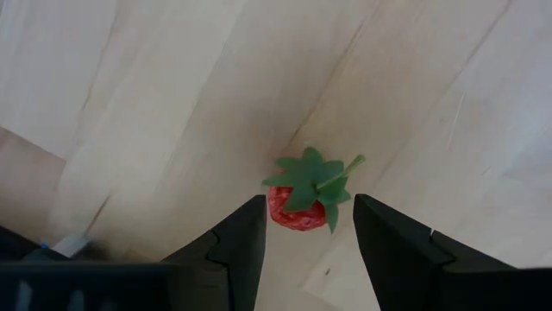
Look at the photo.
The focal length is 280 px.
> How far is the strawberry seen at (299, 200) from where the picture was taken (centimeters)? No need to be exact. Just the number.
11
